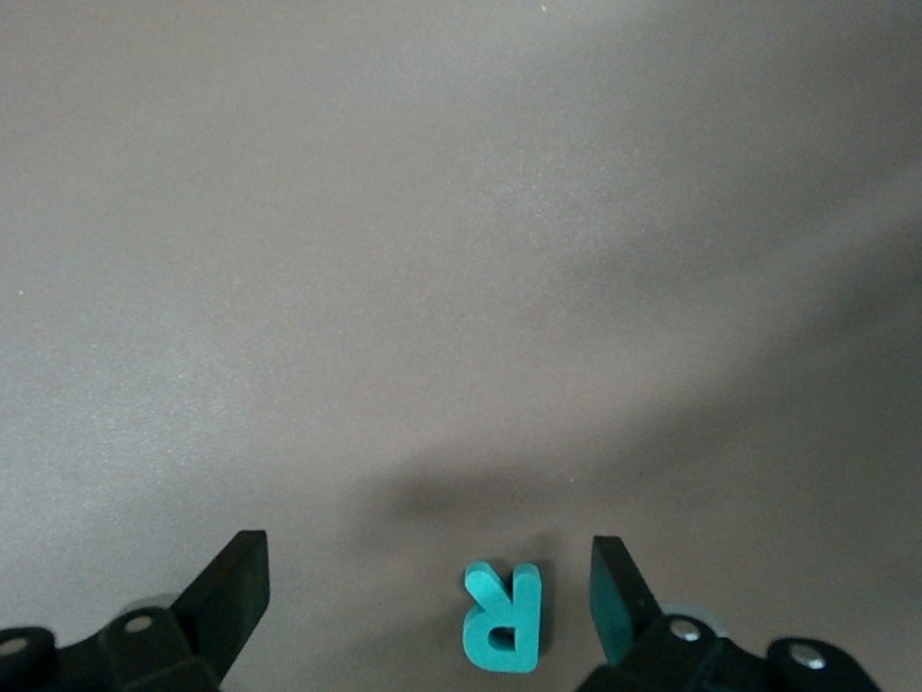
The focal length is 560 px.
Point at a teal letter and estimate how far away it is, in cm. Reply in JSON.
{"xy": [504, 620], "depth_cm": 18.2}
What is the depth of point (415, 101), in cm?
18.6
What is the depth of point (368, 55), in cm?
18.6
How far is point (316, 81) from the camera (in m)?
0.185
